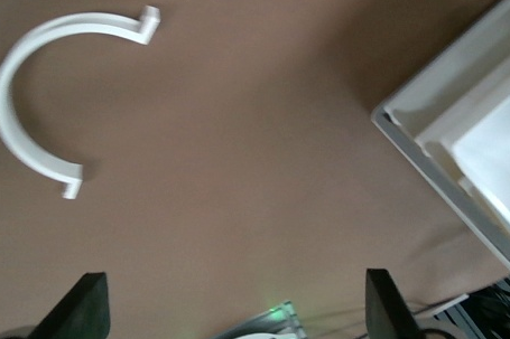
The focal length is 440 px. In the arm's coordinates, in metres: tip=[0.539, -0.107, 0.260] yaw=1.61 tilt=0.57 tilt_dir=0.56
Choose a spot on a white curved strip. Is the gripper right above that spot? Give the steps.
White curved strip: at (140, 30)
Where the gripper would land: (160, 29)
Offset right in the picture ≈ -0.017 m
Offset up in the picture ≈ 0.007 m
Picture right, in the arm's axes = (cos(yaw), sin(yaw)) = (cos(1.61), sin(1.61)) = (-0.039, 0.999)
Picture up, in the arm's axes = (-sin(yaw), cos(yaw)) = (-0.999, -0.039)
Move = offset right × picture right + offset up × picture up = -0.017 × (-0.039, 0.999) + 0.007 × (-0.999, -0.039) = (-0.006, -0.017) m
New position = tip + move = (0.539, -0.107) + (-0.006, -0.017) = (0.533, -0.124) m
Length of the move = √((-0.006)² + (-0.017)²) = 0.018 m
Lined up (within 0.02 m)? 0.018 < 0.02, so yes
